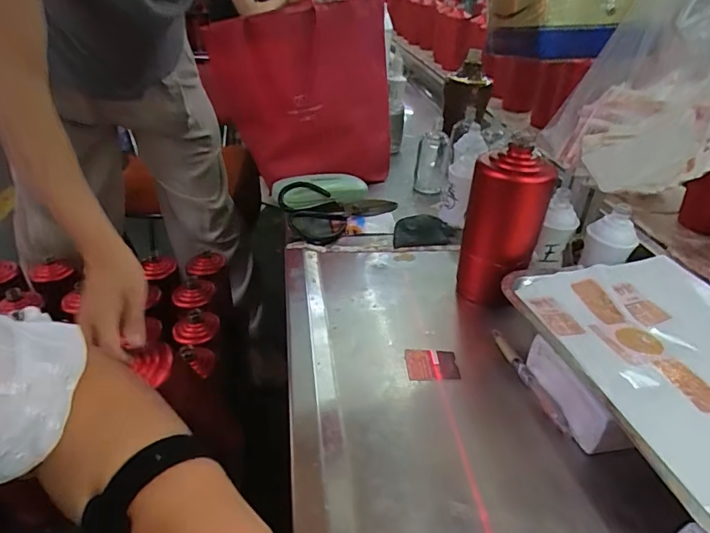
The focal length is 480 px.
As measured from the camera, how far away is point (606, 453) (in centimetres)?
39.9

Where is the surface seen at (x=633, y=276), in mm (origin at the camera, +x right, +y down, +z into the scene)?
(307, 11, 525)

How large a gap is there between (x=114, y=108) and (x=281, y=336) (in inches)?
26.14

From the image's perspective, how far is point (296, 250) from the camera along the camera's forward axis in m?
0.627

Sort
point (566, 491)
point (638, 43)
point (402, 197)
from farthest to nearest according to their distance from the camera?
point (402, 197) → point (638, 43) → point (566, 491)

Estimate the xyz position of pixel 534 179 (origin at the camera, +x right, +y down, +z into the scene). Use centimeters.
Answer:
(18.1, -8.8, 48.2)

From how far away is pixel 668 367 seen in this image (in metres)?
0.418

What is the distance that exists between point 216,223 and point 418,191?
550mm

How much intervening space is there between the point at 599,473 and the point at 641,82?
1.246 feet

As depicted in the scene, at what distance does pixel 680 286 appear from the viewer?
498mm

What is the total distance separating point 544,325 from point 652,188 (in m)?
0.241

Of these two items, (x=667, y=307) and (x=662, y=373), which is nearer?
(x=662, y=373)

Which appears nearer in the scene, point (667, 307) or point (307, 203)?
point (667, 307)

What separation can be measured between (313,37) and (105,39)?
13.08 inches

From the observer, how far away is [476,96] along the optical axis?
886 mm

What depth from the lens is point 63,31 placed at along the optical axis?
0.729 meters

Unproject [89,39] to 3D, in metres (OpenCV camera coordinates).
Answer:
(-0.408, -0.349, 0.730)

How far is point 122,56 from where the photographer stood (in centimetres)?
79.0

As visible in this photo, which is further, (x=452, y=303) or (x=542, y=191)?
(x=452, y=303)

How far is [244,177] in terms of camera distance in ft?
5.061

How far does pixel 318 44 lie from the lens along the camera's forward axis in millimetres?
669

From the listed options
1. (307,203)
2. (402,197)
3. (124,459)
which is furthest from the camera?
(402,197)

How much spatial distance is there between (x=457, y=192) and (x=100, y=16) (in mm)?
574
